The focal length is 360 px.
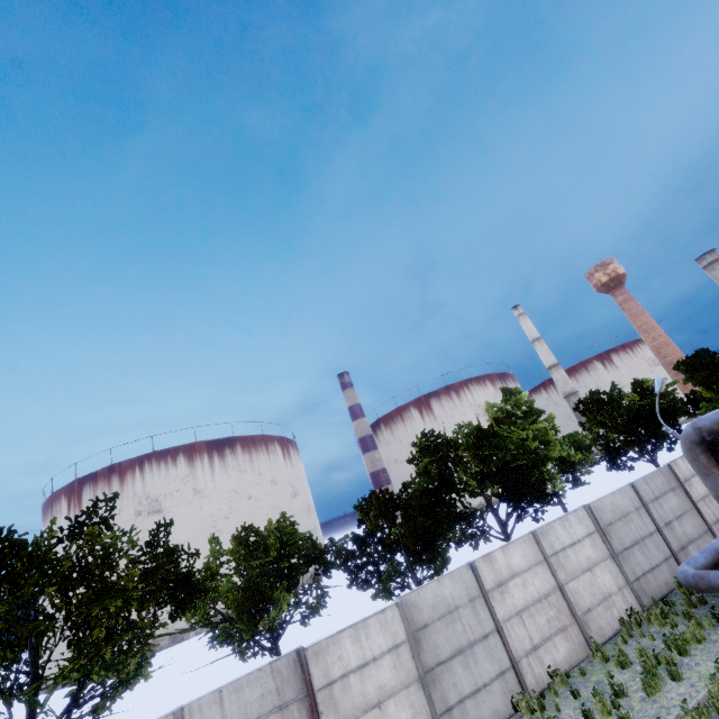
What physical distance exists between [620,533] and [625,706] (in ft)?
21.3

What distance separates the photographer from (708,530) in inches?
604

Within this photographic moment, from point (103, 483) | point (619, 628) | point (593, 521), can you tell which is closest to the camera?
point (619, 628)

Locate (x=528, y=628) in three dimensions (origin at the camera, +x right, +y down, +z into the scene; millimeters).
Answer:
(5317, 8461, 11305)

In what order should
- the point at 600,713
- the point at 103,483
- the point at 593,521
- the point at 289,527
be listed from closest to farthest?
the point at 600,713 → the point at 593,521 → the point at 289,527 → the point at 103,483

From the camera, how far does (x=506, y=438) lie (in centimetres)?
1530

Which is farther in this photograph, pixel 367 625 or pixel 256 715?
pixel 367 625

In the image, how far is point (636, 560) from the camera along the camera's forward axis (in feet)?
44.6

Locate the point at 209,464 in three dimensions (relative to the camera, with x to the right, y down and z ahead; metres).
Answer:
(-28.73, 20.12, 68.88)

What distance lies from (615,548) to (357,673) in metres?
10.6

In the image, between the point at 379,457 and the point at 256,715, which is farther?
the point at 379,457

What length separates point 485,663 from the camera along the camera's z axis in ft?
34.4

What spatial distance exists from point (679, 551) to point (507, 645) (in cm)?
912

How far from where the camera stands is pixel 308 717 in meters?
8.79

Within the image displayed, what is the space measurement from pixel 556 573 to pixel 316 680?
8.62m

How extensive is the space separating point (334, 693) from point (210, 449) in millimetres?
68358

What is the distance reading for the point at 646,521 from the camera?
14562 millimetres

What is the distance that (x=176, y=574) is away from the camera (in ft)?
41.1

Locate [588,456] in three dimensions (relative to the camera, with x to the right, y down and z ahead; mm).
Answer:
(13454, 5719, 21156)

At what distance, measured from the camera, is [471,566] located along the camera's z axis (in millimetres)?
11734

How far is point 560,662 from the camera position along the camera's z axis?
11.1 m

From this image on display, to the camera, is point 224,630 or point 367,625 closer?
point 367,625

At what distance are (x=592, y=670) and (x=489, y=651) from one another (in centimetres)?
314
